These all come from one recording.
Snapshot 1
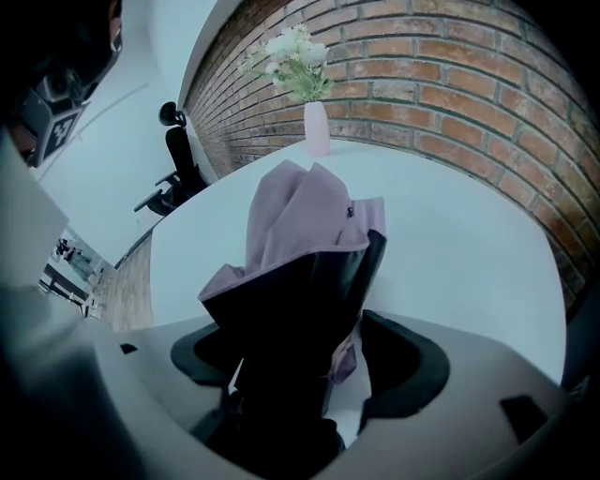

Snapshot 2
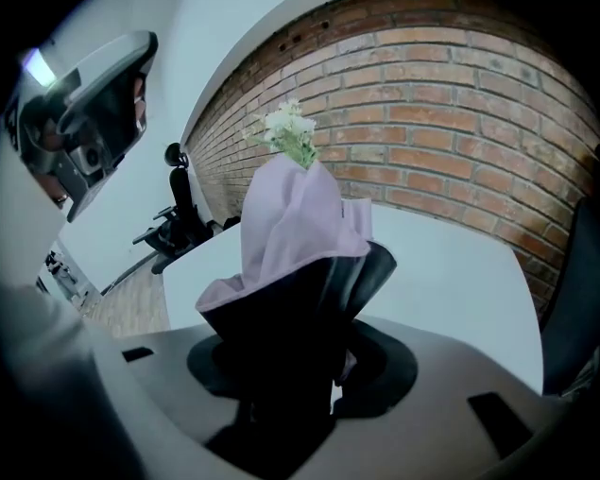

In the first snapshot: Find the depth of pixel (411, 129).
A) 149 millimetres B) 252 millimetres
B

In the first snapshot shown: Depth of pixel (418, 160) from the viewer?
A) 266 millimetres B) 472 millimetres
A

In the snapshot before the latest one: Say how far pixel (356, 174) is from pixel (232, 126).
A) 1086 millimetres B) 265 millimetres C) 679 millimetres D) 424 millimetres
A

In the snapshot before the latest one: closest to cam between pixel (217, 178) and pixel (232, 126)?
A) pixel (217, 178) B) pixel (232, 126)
B

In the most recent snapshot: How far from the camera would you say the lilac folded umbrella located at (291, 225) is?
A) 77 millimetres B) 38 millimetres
A

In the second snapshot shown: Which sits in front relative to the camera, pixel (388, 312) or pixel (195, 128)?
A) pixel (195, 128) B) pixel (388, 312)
B

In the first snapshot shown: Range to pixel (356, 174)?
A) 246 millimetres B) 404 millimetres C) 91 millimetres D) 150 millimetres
A

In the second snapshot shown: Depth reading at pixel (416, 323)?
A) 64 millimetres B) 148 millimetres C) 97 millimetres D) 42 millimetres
B

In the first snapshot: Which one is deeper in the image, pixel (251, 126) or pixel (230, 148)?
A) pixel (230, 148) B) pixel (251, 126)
A

